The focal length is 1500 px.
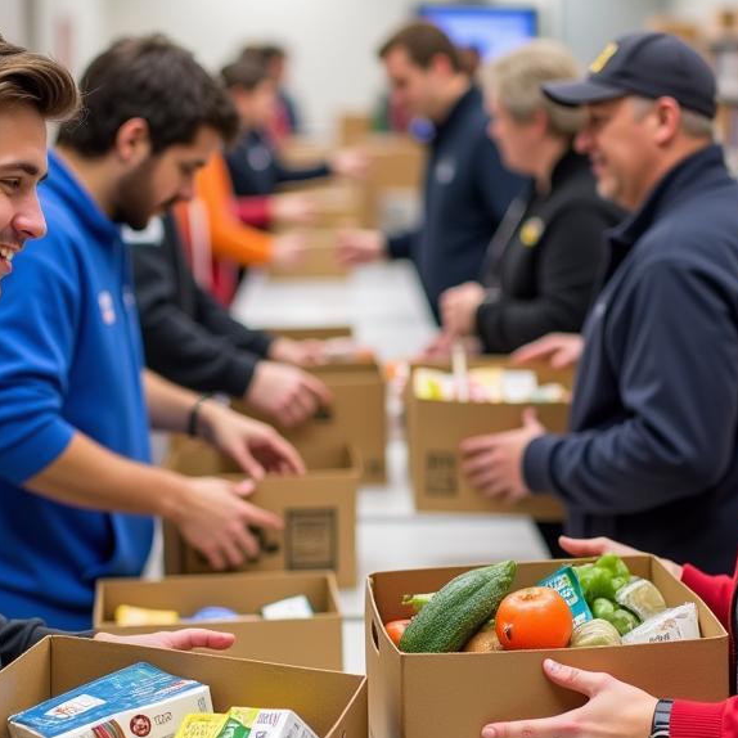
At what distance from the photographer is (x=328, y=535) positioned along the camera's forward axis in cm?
266

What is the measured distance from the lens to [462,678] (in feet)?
4.70

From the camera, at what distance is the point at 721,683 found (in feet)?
4.78

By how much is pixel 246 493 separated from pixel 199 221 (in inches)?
126

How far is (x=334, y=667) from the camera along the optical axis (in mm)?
2061

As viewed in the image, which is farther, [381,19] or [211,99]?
[381,19]

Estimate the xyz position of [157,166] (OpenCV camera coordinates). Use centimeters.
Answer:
(-35, -34, 251)

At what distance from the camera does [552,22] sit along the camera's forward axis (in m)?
14.7

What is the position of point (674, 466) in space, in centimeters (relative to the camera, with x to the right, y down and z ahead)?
(48, 15, 237)

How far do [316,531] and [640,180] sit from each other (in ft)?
2.74

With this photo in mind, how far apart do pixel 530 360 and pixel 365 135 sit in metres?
8.92

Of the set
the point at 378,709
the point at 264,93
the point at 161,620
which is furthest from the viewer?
the point at 264,93

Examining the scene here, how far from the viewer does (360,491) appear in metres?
3.55

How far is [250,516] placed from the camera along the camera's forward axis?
8.22 feet

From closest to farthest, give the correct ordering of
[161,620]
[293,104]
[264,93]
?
1. [161,620]
2. [264,93]
3. [293,104]

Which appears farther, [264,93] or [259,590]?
[264,93]

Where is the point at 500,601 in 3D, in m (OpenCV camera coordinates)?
(0.14, 0.25, 1.59)

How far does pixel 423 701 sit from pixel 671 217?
4.15 feet

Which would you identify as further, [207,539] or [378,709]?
[207,539]

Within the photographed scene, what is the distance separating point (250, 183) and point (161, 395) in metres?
5.00

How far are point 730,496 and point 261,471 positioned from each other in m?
0.89

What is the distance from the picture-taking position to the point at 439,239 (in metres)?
5.28

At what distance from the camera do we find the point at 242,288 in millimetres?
7372
